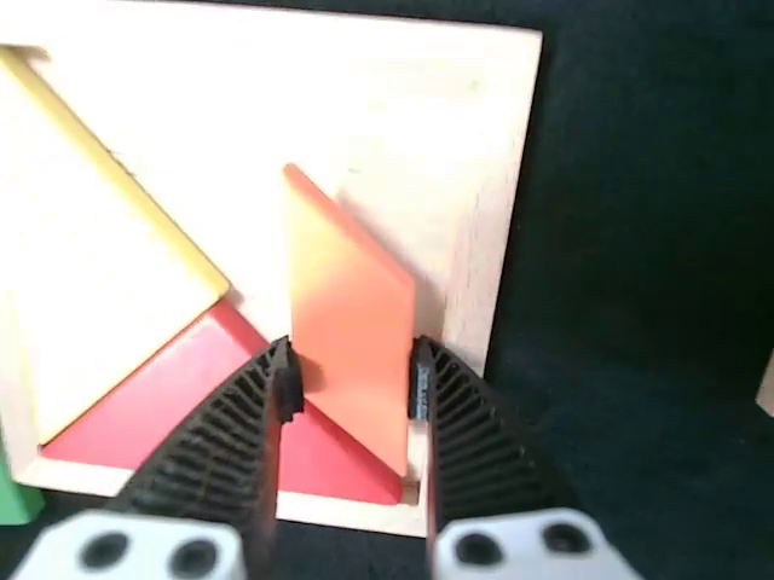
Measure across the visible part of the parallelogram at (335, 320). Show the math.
Actual size ≈ 2.7 cm
Opposite edges: (293, 323), (414, 317)
Apparent size = √((414 − 293)² + (323 − 317)²) = 121 px
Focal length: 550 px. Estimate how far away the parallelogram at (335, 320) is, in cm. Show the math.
Distance = focal length × actual size / apparent size = 550 × 2.7 / 121 = 12.3 cm
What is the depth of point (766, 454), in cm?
14.1
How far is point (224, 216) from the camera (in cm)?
13.1
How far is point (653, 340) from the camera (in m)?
0.133
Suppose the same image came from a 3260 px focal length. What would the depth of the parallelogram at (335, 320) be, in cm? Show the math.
Distance = focal length × actual size / apparent size = 3260 × 2.7 / 121 = 72.7 cm
